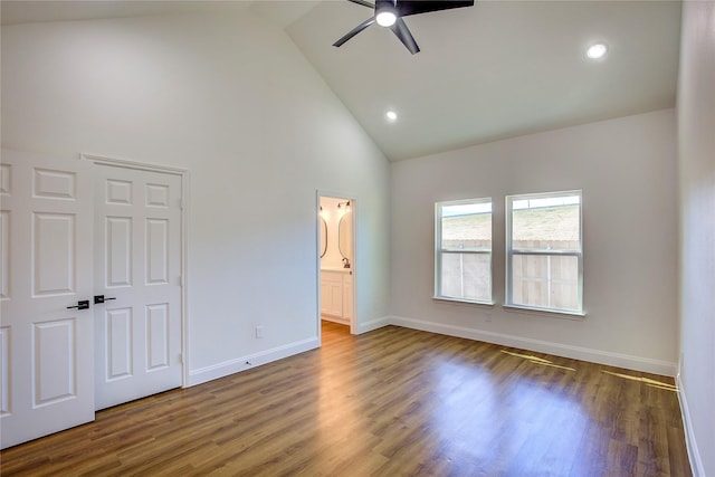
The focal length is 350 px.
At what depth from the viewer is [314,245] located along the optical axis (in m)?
4.84

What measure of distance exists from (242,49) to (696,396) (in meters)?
5.06

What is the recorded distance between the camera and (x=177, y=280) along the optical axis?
347 centimetres

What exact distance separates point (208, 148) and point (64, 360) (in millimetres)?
2282

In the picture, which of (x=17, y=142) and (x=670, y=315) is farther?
(x=670, y=315)

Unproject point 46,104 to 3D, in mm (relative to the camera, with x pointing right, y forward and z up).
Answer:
(-2459, 2730, 1059)

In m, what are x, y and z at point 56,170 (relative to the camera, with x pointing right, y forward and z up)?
(-2.32, 2.66, 0.53)

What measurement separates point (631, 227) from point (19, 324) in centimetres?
582

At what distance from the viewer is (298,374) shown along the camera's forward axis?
12.7 feet

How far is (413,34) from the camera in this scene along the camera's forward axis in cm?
380

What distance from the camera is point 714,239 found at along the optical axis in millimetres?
1609

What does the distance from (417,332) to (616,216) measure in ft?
10.4

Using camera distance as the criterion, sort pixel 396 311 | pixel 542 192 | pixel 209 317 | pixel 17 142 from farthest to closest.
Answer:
pixel 396 311 → pixel 542 192 → pixel 209 317 → pixel 17 142

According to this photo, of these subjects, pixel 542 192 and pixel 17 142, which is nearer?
pixel 17 142

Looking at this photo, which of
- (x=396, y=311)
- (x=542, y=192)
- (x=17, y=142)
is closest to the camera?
(x=17, y=142)

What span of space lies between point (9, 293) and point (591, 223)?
5652mm

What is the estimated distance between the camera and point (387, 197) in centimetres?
616

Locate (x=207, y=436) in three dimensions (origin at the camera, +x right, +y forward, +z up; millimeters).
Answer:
(-1146, 2635, -1508)

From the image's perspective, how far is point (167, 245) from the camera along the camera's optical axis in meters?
3.41

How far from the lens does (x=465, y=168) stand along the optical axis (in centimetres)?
531

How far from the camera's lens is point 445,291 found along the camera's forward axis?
222 inches

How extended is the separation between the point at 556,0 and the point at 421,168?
2.97m
